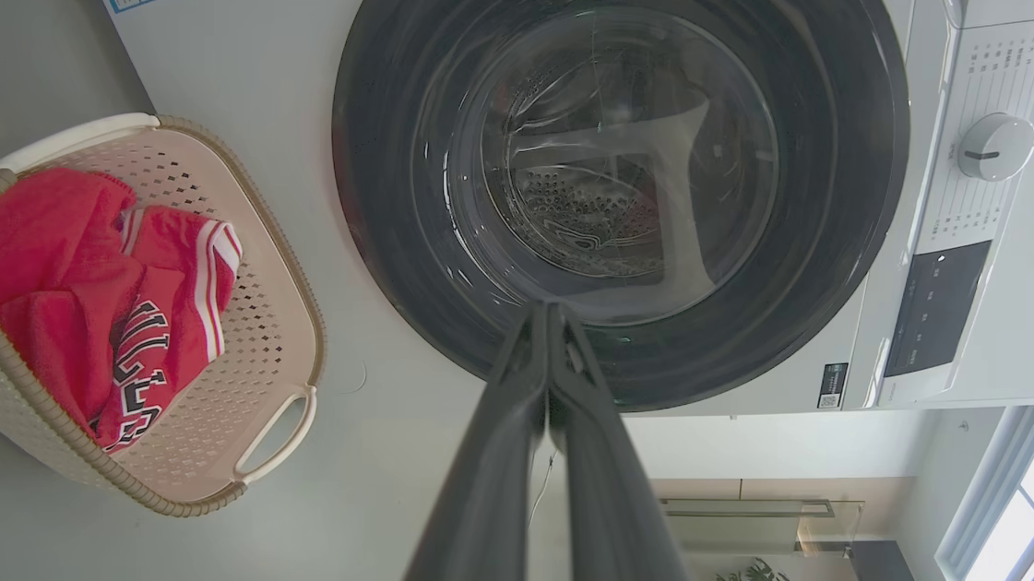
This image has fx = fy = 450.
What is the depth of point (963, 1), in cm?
30.7
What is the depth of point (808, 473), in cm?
183.4
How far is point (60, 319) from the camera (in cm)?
29.0
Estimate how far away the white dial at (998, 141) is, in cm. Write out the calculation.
Physical size ≈ 5.2 cm
Edges: (987, 180), (1006, 114)
Size in the image = √((1006 - 987)² + (180 - 114)²) = 69 px
Distance from the camera = focal length × physical size / size in the image = 450 × 5.2 / 69 = 33.9 cm
